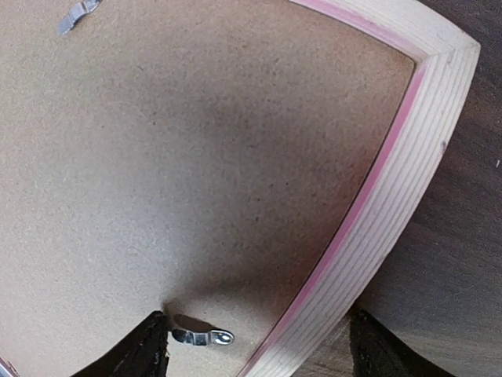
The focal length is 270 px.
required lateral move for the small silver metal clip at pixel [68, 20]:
Left
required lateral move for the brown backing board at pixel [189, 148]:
Left
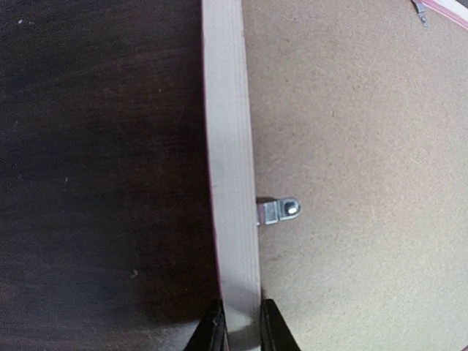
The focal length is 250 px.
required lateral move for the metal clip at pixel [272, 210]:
Right
